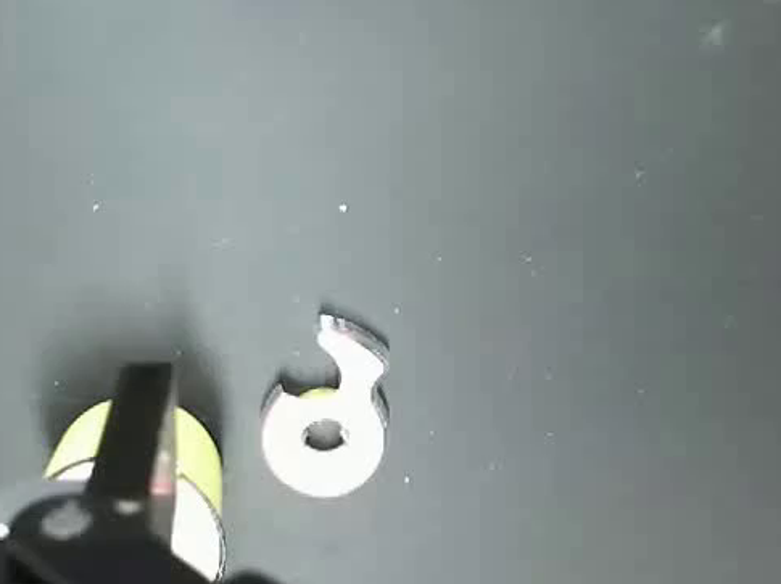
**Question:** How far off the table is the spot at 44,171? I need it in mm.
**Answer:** 0 millimeters.

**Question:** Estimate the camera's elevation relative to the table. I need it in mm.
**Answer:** 563 millimeters.

